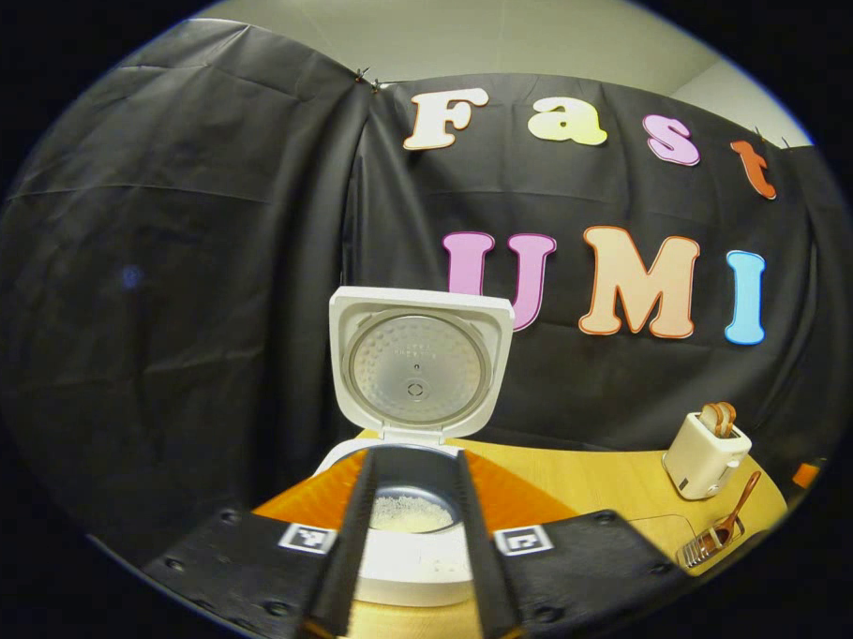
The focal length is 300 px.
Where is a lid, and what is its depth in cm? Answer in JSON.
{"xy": [419, 341], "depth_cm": 37.6}
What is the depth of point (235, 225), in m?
0.508
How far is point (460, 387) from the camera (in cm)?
39.3
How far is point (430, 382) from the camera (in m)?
0.397
